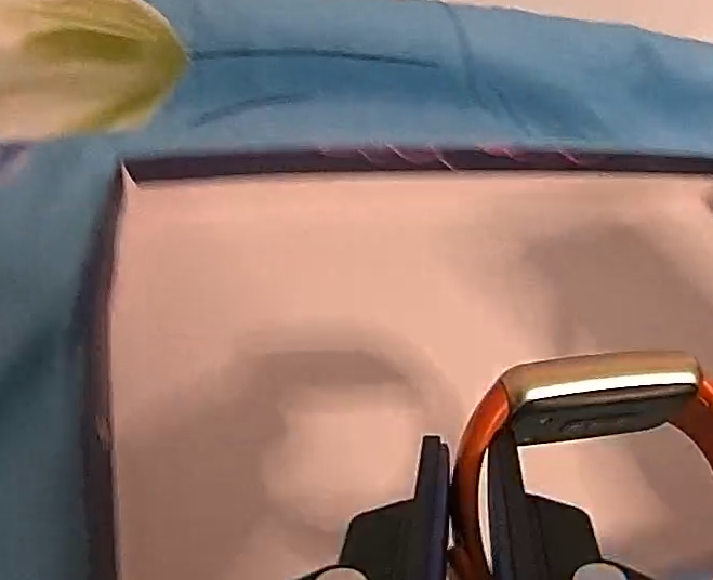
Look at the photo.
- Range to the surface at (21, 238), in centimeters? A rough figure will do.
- The camera is 24 cm from the surface at (21, 238).
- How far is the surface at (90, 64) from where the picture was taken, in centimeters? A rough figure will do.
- The depth is 31 cm.
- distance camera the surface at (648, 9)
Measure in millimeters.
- 353 mm from the camera.
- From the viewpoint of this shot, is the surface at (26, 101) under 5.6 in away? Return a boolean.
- False
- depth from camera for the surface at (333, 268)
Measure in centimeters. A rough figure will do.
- Depth: 25 cm.
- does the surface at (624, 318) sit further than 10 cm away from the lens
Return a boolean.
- True
